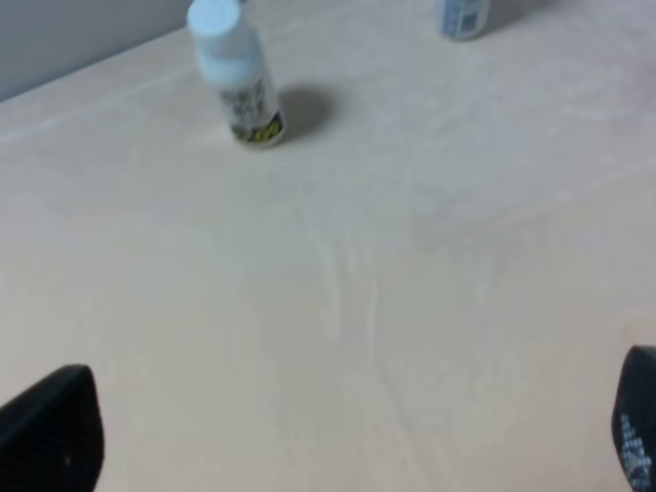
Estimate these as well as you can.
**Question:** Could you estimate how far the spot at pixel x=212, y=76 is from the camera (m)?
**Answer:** 0.467 m

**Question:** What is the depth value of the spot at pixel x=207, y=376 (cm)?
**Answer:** 46.3 cm

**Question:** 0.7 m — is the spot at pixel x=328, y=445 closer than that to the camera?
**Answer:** Yes

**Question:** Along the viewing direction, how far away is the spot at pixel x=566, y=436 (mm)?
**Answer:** 412 mm

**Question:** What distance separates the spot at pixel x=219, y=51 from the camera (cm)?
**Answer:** 44.6 cm

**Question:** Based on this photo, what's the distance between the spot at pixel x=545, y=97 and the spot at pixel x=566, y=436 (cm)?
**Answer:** 28.6 cm

